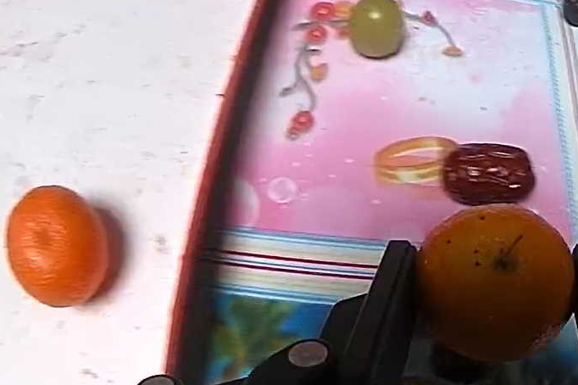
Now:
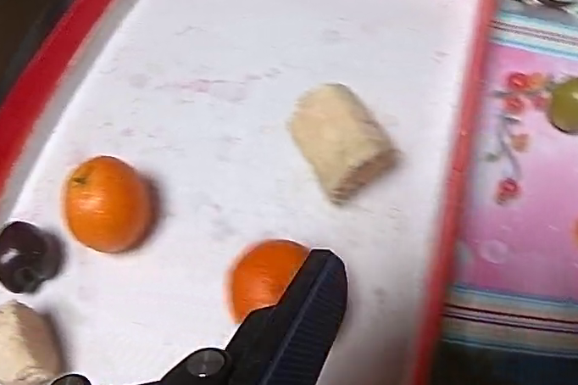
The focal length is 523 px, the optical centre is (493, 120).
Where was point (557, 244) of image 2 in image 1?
[353, 179]
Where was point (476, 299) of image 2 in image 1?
[259, 244]
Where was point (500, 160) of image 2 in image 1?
[295, 93]
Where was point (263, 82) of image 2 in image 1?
[70, 39]
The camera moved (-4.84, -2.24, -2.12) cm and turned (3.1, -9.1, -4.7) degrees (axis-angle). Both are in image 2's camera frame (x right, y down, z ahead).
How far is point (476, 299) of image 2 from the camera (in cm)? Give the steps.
Same point in image 1: (259, 244)
Lens distortion: too large to triangulate
Depth ≈ 18.5 cm
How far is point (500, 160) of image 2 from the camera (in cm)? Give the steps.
Same point in image 1: (295, 93)
Lens distortion: too large to triangulate
Depth ≈ 22.4 cm
